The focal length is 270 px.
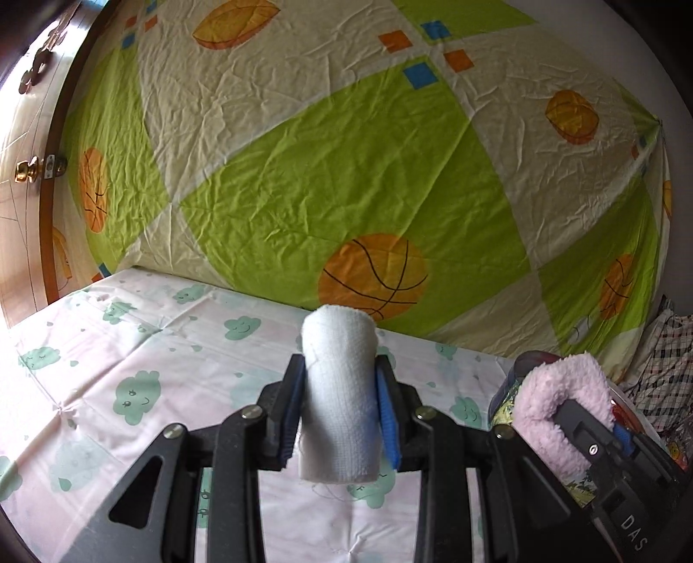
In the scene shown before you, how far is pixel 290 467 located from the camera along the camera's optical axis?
167mm

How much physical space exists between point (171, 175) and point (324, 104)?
241 millimetres

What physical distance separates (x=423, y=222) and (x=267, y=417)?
304 millimetres

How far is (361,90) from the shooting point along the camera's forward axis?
258 mm

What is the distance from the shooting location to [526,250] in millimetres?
321

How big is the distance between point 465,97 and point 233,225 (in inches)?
14.41

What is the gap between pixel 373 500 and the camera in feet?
0.493

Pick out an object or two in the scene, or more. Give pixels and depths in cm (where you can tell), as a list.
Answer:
- wooden door (26, 173)
- rolled white cloth (338, 389): 9.7 cm
- cloud-print tablecloth (129, 346): 22.3 cm
- fluffy pink cloth (558, 398)

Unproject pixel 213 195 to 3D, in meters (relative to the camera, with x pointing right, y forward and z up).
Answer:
(-0.174, 0.320, 0.140)

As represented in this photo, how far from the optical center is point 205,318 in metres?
0.327

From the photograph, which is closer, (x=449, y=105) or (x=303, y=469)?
(x=303, y=469)

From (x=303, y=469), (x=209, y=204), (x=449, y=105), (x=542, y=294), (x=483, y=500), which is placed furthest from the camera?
(x=542, y=294)

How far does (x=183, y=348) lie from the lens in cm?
25.4

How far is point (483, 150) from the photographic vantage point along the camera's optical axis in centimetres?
27.3

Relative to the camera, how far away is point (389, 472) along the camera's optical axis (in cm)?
17.7

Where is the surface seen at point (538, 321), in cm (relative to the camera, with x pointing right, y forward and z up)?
(37.2, 38.9, -4.9)

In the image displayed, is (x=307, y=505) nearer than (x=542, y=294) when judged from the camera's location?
Yes

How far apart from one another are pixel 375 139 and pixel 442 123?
0.092 m
